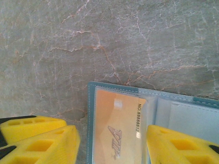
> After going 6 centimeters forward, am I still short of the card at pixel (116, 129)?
Nope
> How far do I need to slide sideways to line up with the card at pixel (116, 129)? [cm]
0.5 centimeters right
